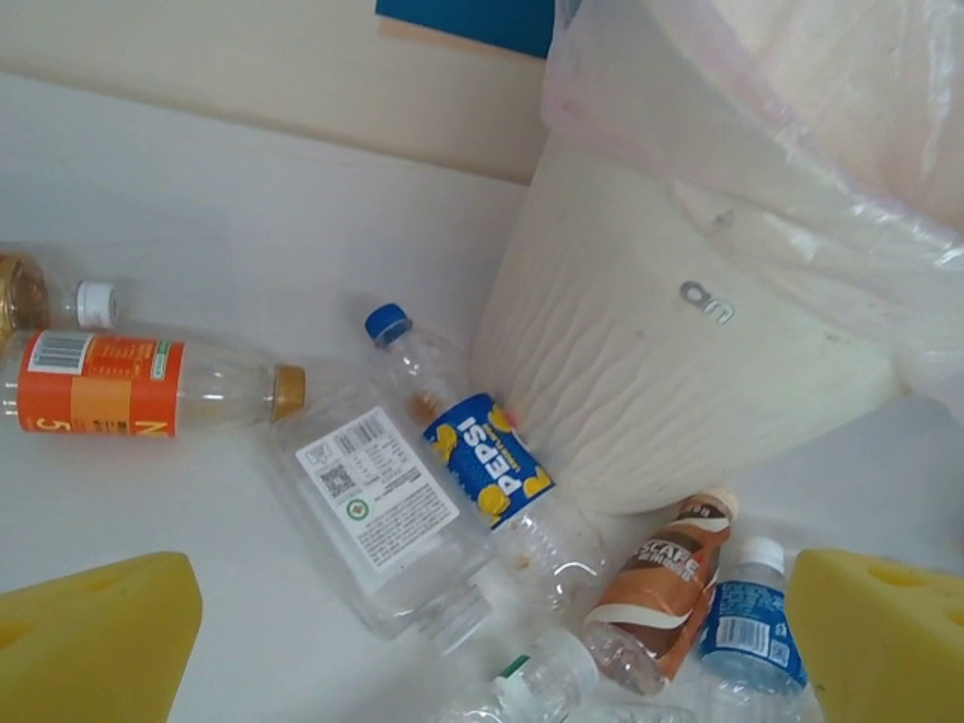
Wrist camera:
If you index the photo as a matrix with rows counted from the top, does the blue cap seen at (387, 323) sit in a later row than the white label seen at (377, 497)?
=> no
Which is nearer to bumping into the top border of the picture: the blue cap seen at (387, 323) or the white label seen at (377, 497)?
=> the blue cap
